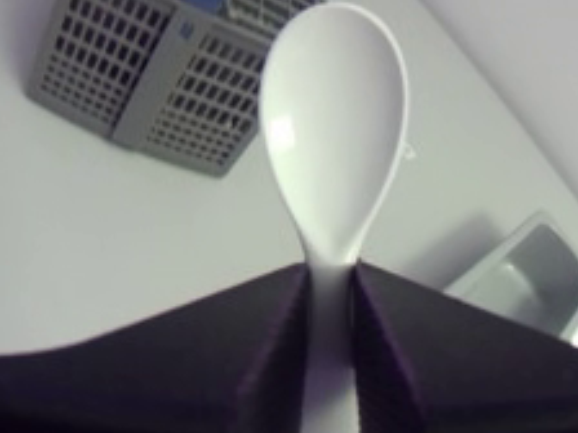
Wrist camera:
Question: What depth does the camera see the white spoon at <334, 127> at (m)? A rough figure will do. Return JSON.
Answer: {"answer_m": 0.11}

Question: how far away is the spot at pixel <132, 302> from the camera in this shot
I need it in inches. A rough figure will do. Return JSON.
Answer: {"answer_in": 12}

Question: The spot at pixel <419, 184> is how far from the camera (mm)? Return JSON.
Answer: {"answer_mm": 511}

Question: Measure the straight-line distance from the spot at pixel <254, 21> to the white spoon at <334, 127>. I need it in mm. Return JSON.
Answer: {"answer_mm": 205}

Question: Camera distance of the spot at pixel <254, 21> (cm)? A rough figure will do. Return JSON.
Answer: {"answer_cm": 29}

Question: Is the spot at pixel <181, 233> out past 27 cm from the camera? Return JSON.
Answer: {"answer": true}

